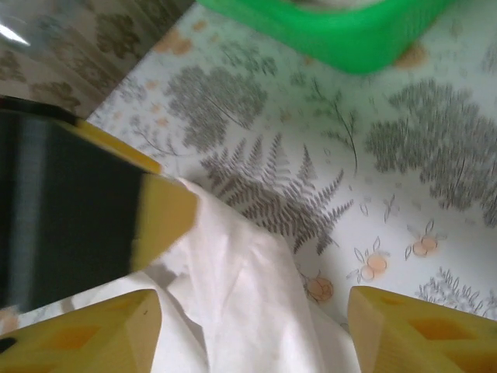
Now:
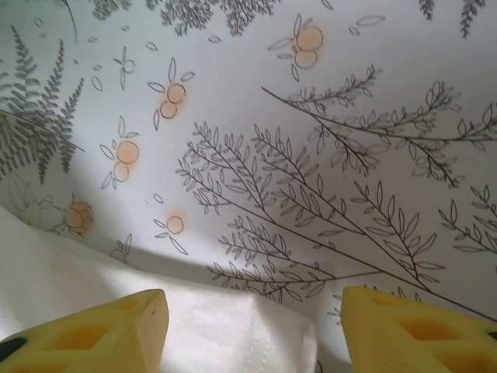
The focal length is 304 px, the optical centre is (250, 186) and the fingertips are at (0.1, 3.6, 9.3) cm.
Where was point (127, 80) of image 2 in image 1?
[390, 218]
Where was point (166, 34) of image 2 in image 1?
[431, 203]
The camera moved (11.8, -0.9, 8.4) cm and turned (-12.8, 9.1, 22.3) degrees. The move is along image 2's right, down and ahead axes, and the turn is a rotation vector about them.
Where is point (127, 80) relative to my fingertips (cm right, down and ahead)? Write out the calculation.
Match in image 1: (390, 218)
Lens distortion: small
With the camera's turn undone = (390, 218) rotated by (12.8, -9.1, -22.3) degrees = (327, 107)
Parallax in x = 327 - 127 = 200 px
Pixels from centre = 327 - 250 = 77 px
Depth = (focal length * move right - pixels from centre * move ahead) / parallax = (304 * 11.8 - 77 * 8.4) / 200 = (3587.2 - 646.8) / 200 = 2940.4 / 200 = 14.7 cm
Right of the camera = (x - centre x) * depth / focal length = (127 - 250) * 14.7 / 304 = -5.9 cm
Down from the camera = (y - centre y) * depth / focal length = (80 - 186) * 14.7 / 304 = -5.1 cm
Offset = (right, down, depth) - fingertips = (-5.9, -5.1, 14.7) - (0.1, 3.6, 9.3) = (-6.0, -8.7, 5.4) cm
Between the fingers? no
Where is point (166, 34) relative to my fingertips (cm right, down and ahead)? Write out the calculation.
Match in image 1: (431, 203)
Lens distortion: small
With the camera's turn undone = (431, 203) rotated by (12.8, -9.1, -22.3) degrees = (357, 79)
Parallax in x = 357 - 166 = 191 px
Pixels from centre = 357 - 250 = 107 px
Depth = (focal length * move right - pixels from centre * move ahead) / parallax = (304 * 11.8 - 107 * 8.4) / 191 = (3587.2 - 898.8) / 191 = 2688.4 / 191 = 14.1 cm
Right of the camera = (x - centre x) * depth / focal length = (166 - 250) * 14.1 / 304 = -3.9 cm
Down from the camera = (y - centre y) * depth / focal length = (34 - 186) * 14.1 / 304 = -7.0 cm
Offset = (right, down, depth) - fingertips = (-3.9, -7.0, 14.1) - (0.1, 3.6, 9.3) = (-4.0, -10.6, 4.8) cm
Between the fingers? no
